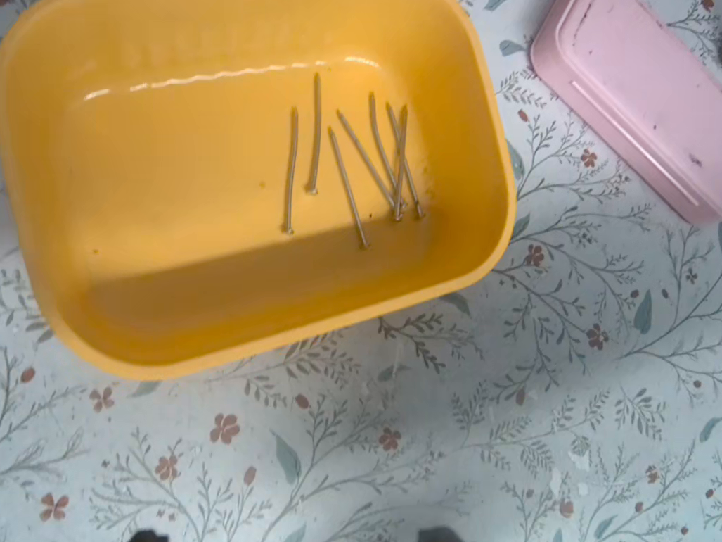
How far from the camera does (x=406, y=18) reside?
11.16 inches

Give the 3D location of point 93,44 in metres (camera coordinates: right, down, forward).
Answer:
(-0.133, -0.105, 0.220)

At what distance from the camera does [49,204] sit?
0.210m

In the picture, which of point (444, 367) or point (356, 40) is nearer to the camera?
point (356, 40)

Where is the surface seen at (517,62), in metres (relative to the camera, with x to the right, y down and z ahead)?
(0.110, -0.141, 0.373)

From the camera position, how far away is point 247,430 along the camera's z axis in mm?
261

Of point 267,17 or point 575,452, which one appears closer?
point 267,17

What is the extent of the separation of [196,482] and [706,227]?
433 mm

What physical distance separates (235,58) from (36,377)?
7.83 inches

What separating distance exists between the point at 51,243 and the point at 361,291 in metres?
0.169

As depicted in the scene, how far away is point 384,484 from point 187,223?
189mm

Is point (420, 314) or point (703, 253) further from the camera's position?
point (703, 253)

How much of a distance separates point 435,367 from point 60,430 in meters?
0.223

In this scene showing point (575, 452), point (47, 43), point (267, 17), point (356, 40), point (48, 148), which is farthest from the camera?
point (575, 452)

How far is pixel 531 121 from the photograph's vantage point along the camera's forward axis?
37.3cm

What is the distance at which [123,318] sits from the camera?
0.235 m

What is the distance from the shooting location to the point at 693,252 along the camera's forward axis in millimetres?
424

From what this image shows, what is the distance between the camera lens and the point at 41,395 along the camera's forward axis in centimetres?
21.9

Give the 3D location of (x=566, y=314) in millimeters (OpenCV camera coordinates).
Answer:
(142, 30, 365)

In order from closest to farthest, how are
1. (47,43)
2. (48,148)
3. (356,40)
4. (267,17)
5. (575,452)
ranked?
(47,43), (48,148), (267,17), (356,40), (575,452)

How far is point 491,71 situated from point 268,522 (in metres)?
0.319

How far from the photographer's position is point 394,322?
1.014ft

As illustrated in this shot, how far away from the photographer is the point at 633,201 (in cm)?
40.5
